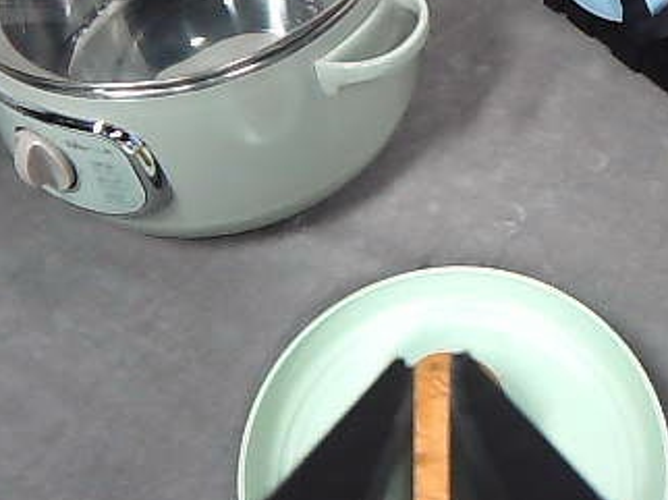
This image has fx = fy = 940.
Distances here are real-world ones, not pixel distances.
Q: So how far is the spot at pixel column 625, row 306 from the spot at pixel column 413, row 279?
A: That's roughly 0.115 m.
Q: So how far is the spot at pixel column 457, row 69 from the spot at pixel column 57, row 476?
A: That's roughly 0.340 m.
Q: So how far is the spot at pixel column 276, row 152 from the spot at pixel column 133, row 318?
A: That's roughly 0.130 m.
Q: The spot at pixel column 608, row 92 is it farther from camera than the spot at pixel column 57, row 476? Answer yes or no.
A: Yes.
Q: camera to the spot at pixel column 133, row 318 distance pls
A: Its depth is about 0.545 m.
